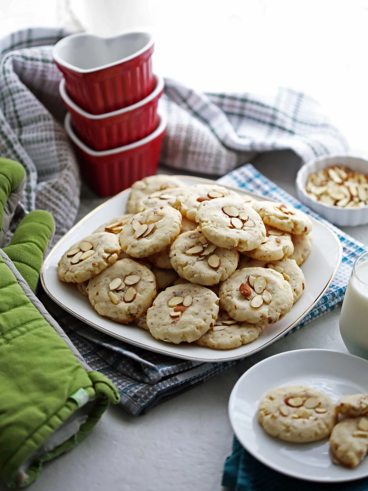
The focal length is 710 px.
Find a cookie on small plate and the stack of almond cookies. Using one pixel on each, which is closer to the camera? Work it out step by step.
Cookie on small plate: at (297, 414), depth ~ 55.9 cm
Stack of almond cookies: at (193, 263), depth ~ 63.6 cm
Depths: 55.9 < 63.6
Closer to the camera: cookie on small plate
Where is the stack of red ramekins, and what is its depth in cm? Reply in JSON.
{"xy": [111, 107], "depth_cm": 78.7}
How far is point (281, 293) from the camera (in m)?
0.63
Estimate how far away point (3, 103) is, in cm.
81.6
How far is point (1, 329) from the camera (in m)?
0.59
